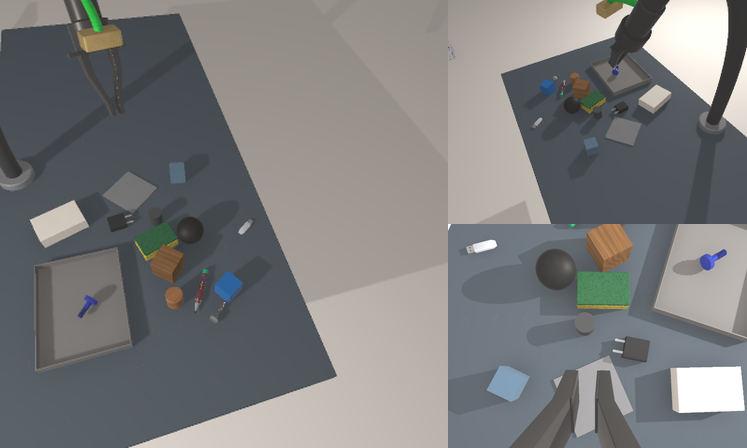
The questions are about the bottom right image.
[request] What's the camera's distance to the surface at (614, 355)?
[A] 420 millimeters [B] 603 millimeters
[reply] A
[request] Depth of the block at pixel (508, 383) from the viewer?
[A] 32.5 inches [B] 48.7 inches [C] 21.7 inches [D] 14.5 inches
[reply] D
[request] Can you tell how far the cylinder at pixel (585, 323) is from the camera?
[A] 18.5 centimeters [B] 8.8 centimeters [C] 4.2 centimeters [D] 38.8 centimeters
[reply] D
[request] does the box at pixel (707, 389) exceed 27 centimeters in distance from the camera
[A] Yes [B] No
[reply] A
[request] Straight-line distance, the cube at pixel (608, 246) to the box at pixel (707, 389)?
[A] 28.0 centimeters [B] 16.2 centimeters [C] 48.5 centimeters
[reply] A
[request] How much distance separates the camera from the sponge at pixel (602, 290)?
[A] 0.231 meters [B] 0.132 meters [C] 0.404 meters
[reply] C
